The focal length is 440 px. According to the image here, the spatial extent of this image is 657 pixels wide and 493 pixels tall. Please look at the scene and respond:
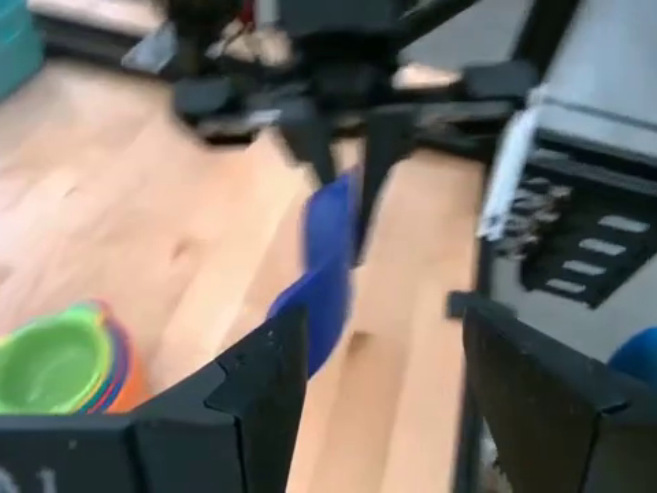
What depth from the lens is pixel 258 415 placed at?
0.067 metres

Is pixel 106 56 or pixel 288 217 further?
pixel 106 56

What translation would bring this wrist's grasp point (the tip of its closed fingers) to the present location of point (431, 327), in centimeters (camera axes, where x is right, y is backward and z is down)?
(7.1, -25.4, 4.7)

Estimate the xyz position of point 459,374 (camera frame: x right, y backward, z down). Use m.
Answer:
(0.101, -0.338, 0.099)

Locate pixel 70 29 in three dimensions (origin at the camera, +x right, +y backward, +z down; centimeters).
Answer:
(-32.6, -57.0, -27.4)

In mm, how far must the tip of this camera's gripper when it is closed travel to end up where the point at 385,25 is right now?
147

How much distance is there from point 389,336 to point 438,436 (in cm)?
8.3

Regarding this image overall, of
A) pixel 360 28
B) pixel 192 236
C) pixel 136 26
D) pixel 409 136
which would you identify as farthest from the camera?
pixel 136 26

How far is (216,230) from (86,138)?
19.2 cm

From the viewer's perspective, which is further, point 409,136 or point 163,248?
point 163,248

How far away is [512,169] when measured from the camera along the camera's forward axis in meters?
0.426

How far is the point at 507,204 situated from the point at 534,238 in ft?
0.546

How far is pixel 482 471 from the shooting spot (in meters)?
0.296

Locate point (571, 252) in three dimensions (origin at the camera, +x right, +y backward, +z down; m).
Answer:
(0.304, -0.541, 0.008)

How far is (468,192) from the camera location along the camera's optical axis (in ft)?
1.538

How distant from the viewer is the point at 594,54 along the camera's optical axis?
2283 mm

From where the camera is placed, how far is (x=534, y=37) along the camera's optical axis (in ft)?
1.261

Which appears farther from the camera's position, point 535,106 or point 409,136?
point 535,106

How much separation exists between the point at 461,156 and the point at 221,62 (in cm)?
30.3

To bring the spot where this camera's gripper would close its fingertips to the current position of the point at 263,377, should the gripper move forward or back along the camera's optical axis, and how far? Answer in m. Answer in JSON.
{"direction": "back", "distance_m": 0.039}

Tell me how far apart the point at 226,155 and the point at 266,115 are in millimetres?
249

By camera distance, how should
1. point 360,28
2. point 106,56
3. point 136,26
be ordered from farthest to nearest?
point 136,26 > point 106,56 > point 360,28

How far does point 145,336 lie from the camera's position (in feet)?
1.118

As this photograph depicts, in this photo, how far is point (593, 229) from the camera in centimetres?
50.6

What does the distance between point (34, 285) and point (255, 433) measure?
371 mm

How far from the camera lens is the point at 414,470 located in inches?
11.54

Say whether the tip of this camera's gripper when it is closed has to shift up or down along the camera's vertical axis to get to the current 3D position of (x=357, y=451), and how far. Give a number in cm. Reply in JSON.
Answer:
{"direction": "down", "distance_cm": 11.9}
